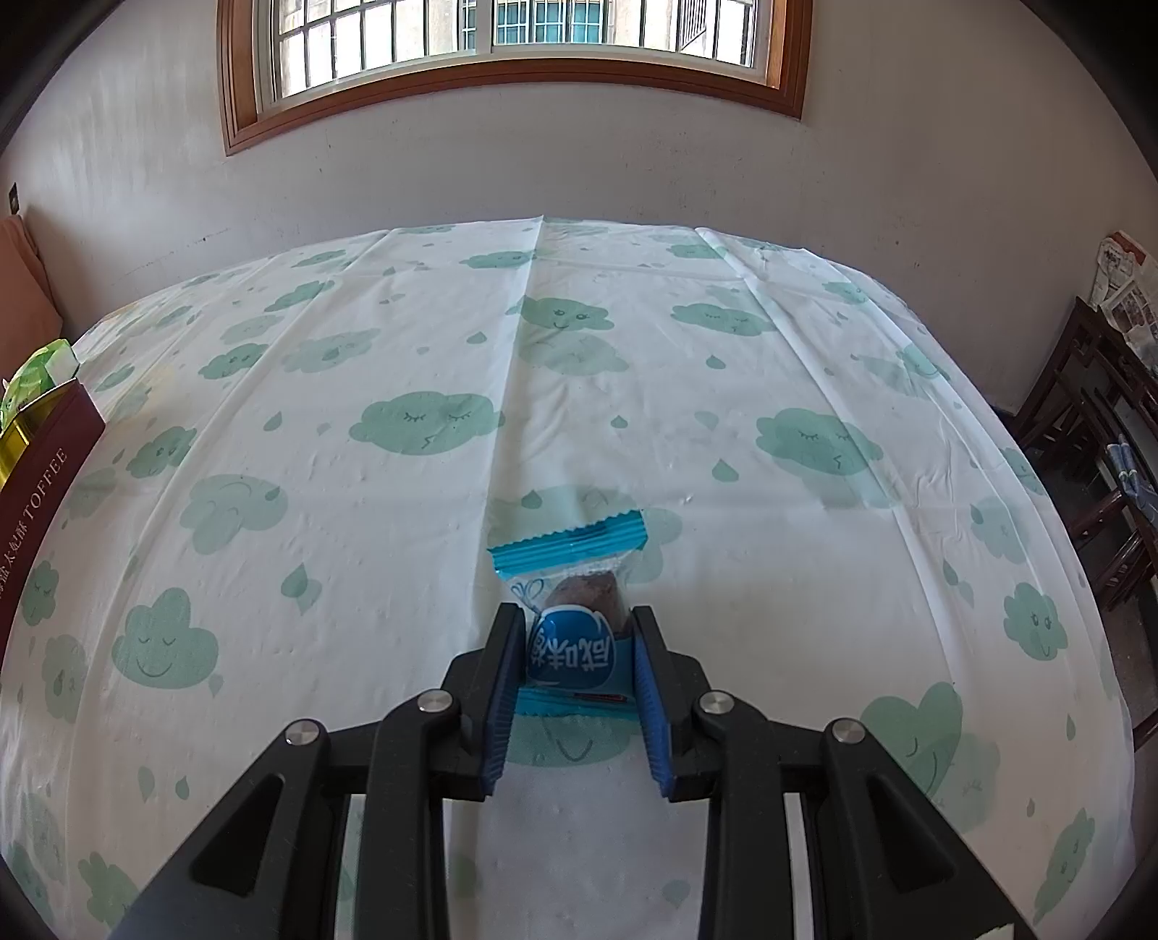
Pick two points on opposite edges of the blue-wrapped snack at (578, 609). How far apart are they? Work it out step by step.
Actual span: about 5.0 cm
Endpoints: (566, 531), (596, 713)
Span in the image = sqrt((596 - 566)^2 + (713 - 531)^2) = 184 px
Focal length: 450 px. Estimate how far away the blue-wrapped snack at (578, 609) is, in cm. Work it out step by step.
Depth = focal length * actual span / span in the image = 450 * 5.0 / 184 = 12.2 cm
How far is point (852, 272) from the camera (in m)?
0.392
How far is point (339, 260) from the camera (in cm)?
35.9
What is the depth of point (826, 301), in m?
0.317
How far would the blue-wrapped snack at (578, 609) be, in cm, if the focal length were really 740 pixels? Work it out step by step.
Depth = focal length * actual span / span in the image = 740 * 5.0 / 184 = 20.1 cm
